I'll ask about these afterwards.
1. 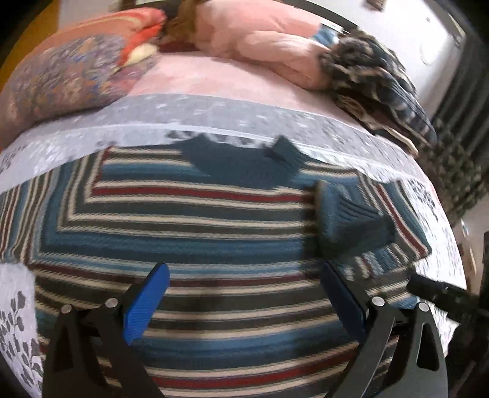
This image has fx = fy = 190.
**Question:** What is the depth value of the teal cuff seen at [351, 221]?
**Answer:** It's about 0.208 meters away.

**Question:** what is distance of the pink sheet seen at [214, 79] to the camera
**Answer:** It's about 0.453 meters away.

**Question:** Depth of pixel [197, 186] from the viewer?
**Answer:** It's roughly 0.215 meters from the lens.

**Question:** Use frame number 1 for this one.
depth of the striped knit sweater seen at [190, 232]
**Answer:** I'd say 0.183 meters.

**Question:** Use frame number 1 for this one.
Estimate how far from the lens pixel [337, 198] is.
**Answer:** 0.228 meters from the camera.

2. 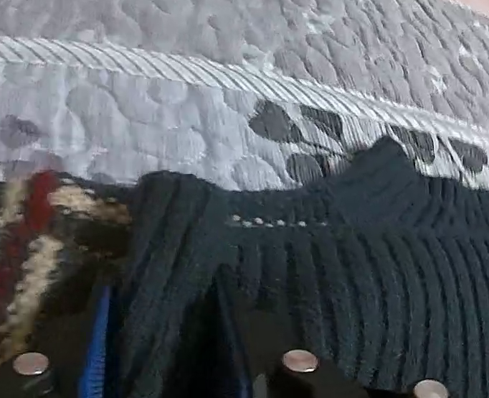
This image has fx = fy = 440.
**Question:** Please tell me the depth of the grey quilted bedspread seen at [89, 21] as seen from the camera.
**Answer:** Close to 0.199 meters.

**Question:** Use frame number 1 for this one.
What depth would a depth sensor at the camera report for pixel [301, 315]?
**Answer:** Looks like 0.156 meters.

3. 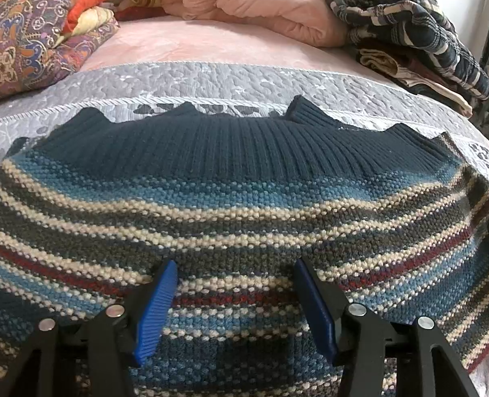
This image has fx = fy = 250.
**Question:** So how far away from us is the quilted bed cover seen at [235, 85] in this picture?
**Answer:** The camera is 0.323 meters from the quilted bed cover seen at [235, 85].

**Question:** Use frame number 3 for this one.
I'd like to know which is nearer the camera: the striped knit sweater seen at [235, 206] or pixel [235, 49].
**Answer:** The striped knit sweater seen at [235, 206], I think.

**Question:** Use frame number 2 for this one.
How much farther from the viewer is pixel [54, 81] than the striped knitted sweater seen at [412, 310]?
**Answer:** Looks like 0.040 meters.

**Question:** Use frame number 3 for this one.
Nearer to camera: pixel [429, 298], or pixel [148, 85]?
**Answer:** Pixel [429, 298] is in front.

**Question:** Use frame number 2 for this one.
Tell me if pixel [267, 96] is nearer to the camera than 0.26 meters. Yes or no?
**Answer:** yes

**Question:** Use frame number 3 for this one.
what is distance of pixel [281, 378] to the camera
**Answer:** Its depth is about 0.092 meters.

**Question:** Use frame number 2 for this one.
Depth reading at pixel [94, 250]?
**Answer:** Maybe 0.128 meters.

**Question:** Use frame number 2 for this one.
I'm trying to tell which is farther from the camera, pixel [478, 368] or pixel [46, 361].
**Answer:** My answer is pixel [478, 368].

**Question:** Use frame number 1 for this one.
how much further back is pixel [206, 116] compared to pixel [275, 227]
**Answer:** 0.113 meters farther.

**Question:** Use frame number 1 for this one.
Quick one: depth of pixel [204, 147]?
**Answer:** 0.252 meters.

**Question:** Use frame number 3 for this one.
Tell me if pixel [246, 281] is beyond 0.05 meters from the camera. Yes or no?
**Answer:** yes

